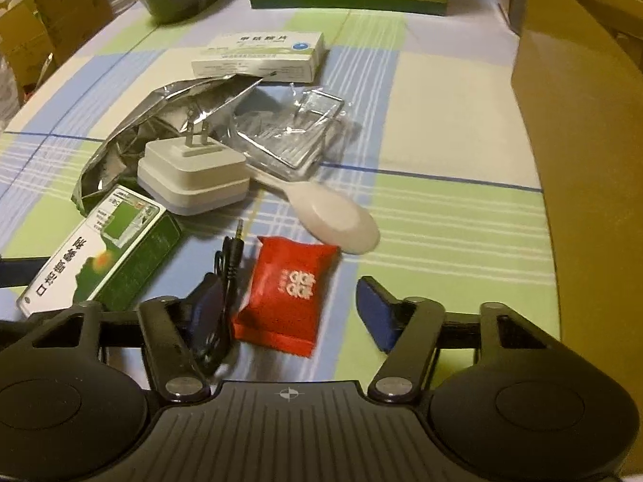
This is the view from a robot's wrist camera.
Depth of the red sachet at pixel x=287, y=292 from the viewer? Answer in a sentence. The distance between the lens and the red sachet at pixel x=287, y=292 is 7.0 in.
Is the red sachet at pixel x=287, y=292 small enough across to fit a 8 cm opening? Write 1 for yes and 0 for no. 1
